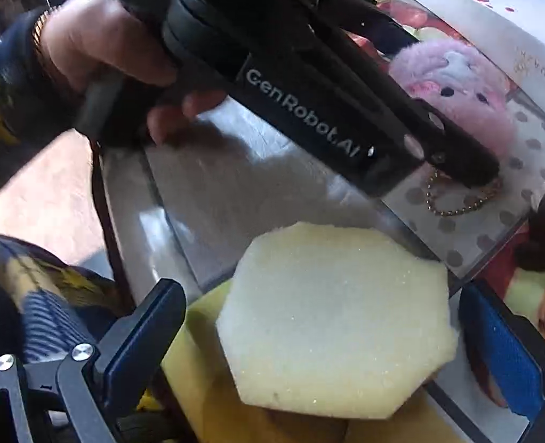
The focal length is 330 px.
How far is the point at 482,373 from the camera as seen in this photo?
0.285 feet

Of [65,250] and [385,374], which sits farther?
[65,250]

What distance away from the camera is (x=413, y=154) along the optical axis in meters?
0.077

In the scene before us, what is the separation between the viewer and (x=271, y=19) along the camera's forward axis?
76 millimetres

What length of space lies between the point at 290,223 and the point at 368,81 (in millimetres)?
65

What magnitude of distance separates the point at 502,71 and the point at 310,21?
158 mm

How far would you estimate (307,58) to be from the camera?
3.05 inches

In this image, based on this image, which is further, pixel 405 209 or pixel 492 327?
pixel 405 209

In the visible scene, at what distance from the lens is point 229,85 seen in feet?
0.246

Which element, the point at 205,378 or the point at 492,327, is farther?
the point at 205,378

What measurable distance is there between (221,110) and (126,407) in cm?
15.7

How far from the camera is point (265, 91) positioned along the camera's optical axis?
7.3cm

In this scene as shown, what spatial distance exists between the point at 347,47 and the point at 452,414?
0.411ft

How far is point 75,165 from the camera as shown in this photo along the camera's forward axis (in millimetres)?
1329

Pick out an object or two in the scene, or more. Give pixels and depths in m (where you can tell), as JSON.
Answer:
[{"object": "gold chain", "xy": [459, 198]}, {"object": "pink plush ball", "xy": [454, 86], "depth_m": 0.105}, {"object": "pale yellow six-sided sponge", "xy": [337, 321], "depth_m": 0.083}]

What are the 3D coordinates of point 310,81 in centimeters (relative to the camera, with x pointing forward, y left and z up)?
(7.0, -0.8, 3.2)

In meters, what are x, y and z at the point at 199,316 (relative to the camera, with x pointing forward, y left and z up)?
(0.119, 0.028, -0.036)

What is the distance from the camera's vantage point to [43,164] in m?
1.410
